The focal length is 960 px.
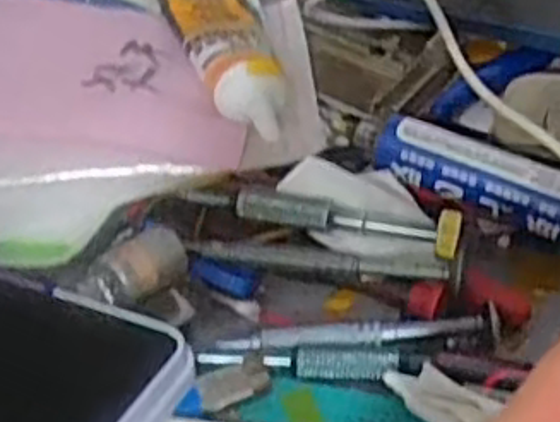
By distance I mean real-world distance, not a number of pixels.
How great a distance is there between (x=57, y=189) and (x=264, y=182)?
0.07m

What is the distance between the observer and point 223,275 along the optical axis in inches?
13.50

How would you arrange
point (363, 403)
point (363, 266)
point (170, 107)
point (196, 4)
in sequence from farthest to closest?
point (196, 4), point (170, 107), point (363, 266), point (363, 403)

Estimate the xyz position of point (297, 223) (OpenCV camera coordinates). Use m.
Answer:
(0.006, 0.005, 0.354)

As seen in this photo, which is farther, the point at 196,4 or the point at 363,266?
the point at 196,4

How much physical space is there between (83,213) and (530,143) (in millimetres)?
170

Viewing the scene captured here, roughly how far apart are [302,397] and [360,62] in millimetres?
180

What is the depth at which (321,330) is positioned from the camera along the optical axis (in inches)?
12.85

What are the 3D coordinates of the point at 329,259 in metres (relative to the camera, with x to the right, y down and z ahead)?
(0.018, 0.017, 0.338)

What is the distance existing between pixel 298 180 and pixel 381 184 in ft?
0.11

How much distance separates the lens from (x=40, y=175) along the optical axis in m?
0.36

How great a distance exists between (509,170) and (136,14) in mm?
179

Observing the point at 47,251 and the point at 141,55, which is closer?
the point at 47,251

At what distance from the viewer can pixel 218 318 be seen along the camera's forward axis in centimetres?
34.3

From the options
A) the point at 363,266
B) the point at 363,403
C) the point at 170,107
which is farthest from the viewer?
the point at 170,107

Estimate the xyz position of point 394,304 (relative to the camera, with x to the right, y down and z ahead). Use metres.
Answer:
(0.041, 0.033, 0.340)

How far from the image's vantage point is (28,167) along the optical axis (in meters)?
0.36

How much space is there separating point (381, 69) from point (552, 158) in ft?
0.33

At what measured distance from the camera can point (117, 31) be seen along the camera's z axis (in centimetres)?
41.4

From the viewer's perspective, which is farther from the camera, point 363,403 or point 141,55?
point 141,55

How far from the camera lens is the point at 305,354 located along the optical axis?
31.9 centimetres

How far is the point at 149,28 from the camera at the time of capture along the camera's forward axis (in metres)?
0.42

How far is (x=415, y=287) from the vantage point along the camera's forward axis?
13.20 inches
